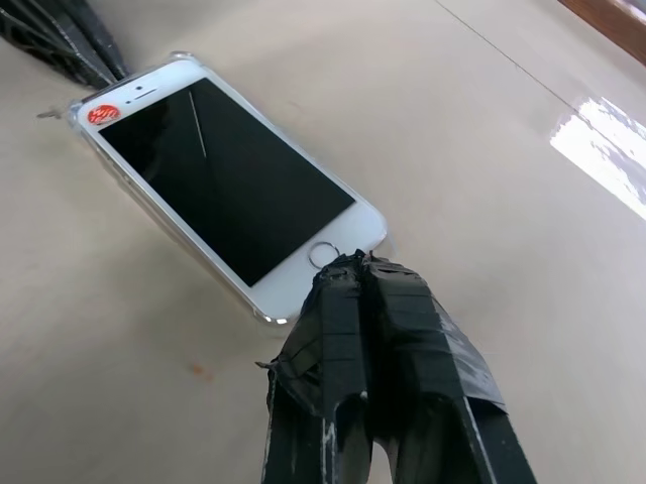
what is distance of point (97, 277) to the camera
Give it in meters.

~0.121 meters

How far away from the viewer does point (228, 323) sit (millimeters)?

~121 millimeters

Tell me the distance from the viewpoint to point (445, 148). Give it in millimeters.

~175 millimeters

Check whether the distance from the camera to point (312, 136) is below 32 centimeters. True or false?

true

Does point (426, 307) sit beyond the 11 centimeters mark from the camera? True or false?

false

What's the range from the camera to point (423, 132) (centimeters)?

~17.7 centimeters

